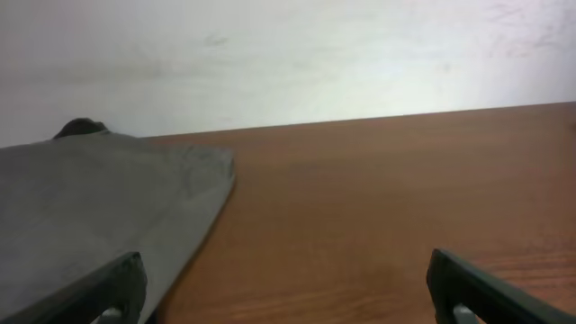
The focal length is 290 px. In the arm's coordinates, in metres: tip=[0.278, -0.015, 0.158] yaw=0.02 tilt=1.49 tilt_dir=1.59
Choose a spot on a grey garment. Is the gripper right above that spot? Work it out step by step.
Grey garment: pixel (109, 194)
Going straight down, the gripper lands: below the picture
Error right in the picture ≈ -0.219 m
Error up in the picture ≈ 0.213 m
Picture right, in the arm's axes = (cos(yaw), sin(yaw)) = (cos(0.02), sin(0.02)) = (1.000, 0.020)
Picture up, in the arm's axes = (-sin(yaw), cos(yaw)) = (-0.020, 1.000)
Move = error right × picture right + error up × picture up = -0.219 × (1.000, 0.020) + 0.213 × (-0.020, 1.000) = (-0.223, 0.209) m
Goal = tip + move = (0.278, -0.015) + (-0.223, 0.209) = (0.055, 0.194) m
Length of the move = √((-0.223)² + 0.209²) = 0.306 m
Lined up (within 0.02 m)? 0.306 ≥ 0.02, so no
